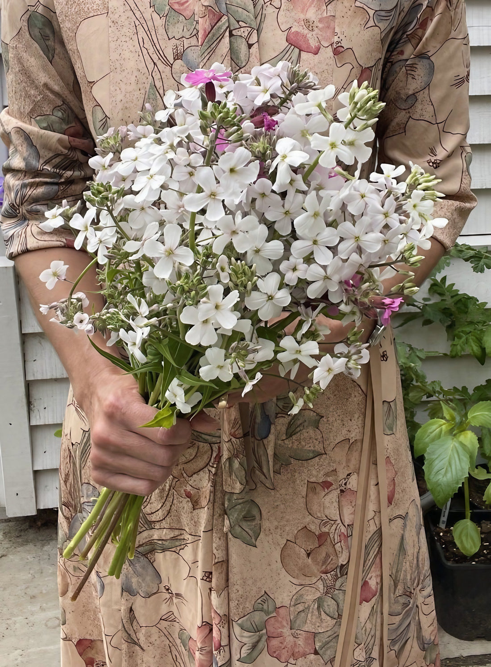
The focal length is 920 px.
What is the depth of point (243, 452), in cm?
97.5
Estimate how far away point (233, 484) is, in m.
0.981
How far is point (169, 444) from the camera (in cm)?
84.3
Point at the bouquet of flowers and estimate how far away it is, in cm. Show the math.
Position in the image: (236, 246)
Edges: (68, 554), (355, 86)
Span in pixels = √((355 − 68)² + (554 − 86)²) = 549 px
Actual span ≈ 43.0 cm
Distance = focal length × actual span / span in pixels = 920 × 43.0 / 549 = 72.1 cm
